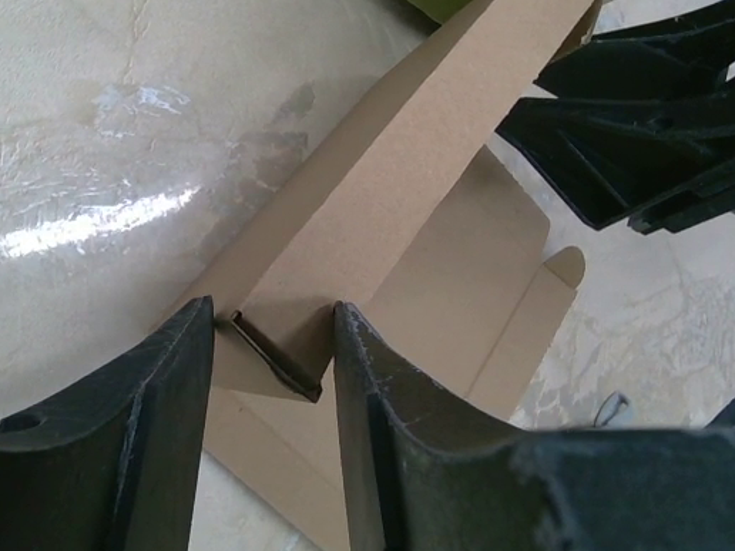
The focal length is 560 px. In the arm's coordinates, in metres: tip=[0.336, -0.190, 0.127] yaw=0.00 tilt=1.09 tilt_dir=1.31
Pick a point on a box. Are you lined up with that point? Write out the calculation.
Box: at (371, 229)
Where the gripper would land if lowered straight down: (271, 312)
Gap right in the picture: about 0.030 m
Gap up in the picture: about 0.024 m
Picture right, in the arm's axes = (cos(yaw), sin(yaw)) = (cos(0.00), sin(0.00)) = (1.000, 0.000)
Picture up, in the arm's axes = (-sin(yaw), cos(yaw)) = (0.000, 1.000)
Move = gap right * picture right + gap up * picture up = 0.030 * (1.000, 0.000) + 0.024 * (0.000, 1.000) = (0.030, 0.024) m
Goal = tip + move = (0.336, -0.190) + (0.030, 0.024) = (0.366, -0.166) m
Distance to move = sqrt(0.030^2 + 0.024^2) = 0.038 m
Lined up (within 0.02 m)? 0.038 >= 0.02, so no
